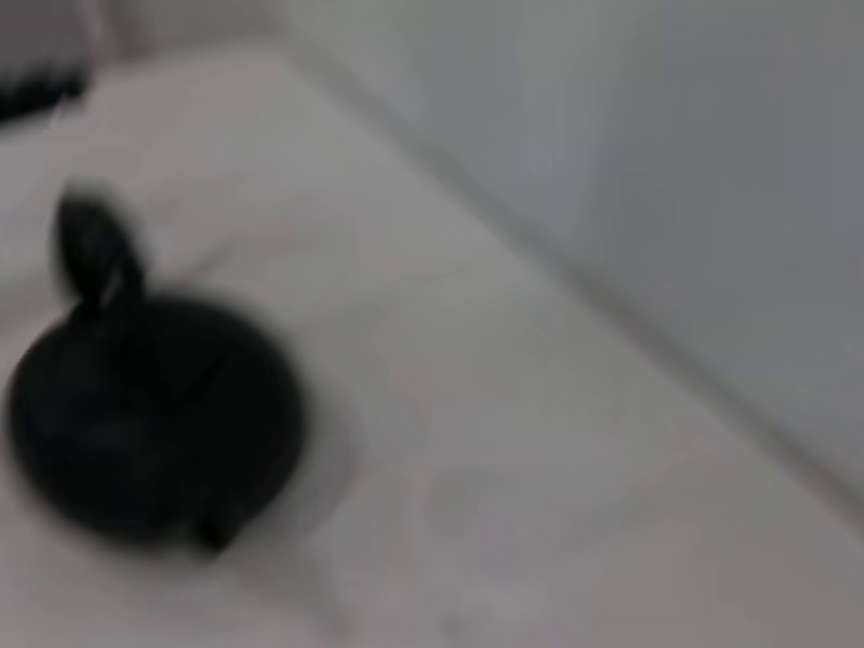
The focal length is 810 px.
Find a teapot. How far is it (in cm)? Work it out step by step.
Pixel: (150, 420)
Endpoints: (47, 499), (206, 303)
Apparent size = sqrt((206 - 47)^2 + (499 - 303)^2) = 252 px
True size ≈ 9.5 cm
Distance = focal length * true size / apparent size = 810 * 9.5 / 252 = 30.5 cm
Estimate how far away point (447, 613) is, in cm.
31.6
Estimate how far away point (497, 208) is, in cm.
50.1
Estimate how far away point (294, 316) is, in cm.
43.7
